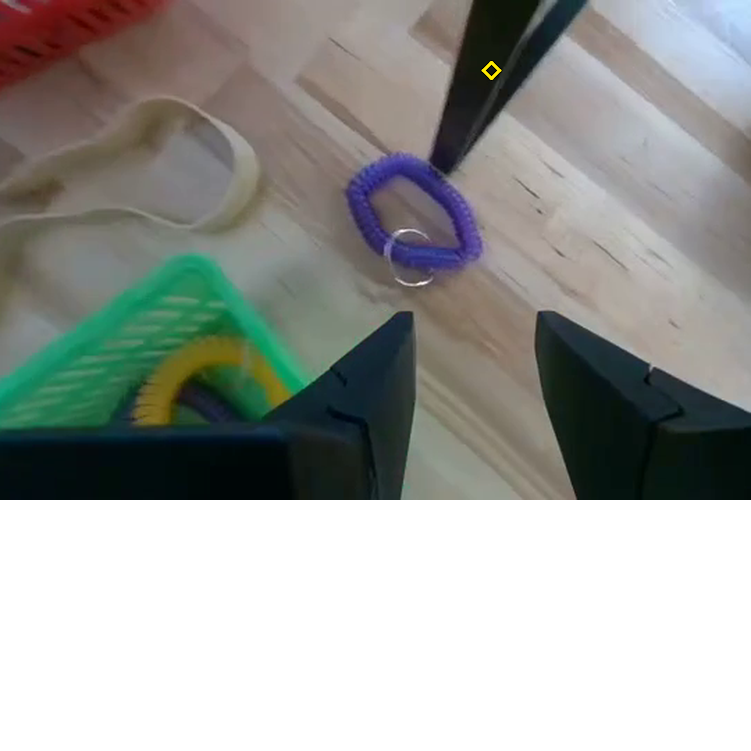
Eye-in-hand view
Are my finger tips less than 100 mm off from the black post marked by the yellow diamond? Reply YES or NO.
YES
